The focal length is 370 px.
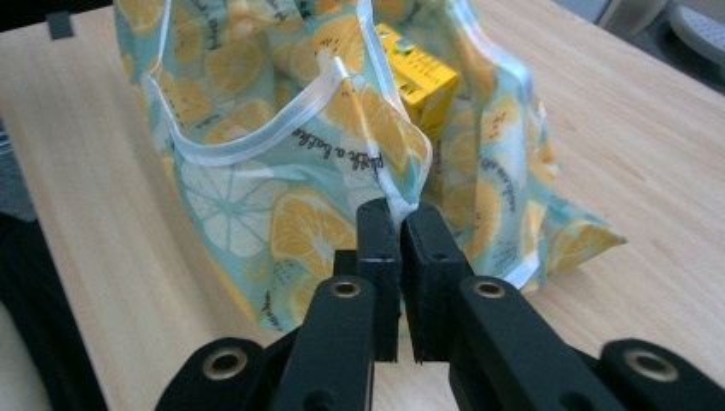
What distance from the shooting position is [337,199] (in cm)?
12.2

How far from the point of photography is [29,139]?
0.292 meters

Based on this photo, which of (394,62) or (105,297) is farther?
(105,297)

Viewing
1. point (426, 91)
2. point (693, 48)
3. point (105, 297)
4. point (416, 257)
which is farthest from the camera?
point (693, 48)

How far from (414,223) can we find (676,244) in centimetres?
29.8

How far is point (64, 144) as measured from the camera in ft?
0.955

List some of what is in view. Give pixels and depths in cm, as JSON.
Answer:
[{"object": "carton", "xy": [419, 77], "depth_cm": 20.1}, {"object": "bag", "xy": [259, 196], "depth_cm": 13.7}]

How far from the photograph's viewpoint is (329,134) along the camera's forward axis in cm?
11.3

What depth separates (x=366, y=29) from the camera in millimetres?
130

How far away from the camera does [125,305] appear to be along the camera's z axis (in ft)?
0.742

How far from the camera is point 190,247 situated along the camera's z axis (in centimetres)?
25.1

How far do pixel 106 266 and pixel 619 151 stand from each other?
0.421 m

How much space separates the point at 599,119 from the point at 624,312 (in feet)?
0.649

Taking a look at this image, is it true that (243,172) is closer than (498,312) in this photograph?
No

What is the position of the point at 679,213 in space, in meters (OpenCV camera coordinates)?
(0.259, 0.007, 0.301)

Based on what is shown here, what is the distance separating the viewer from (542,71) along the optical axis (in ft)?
1.298

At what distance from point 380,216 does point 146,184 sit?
0.247 m

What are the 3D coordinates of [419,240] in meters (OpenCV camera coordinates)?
(0.013, 0.008, 0.086)
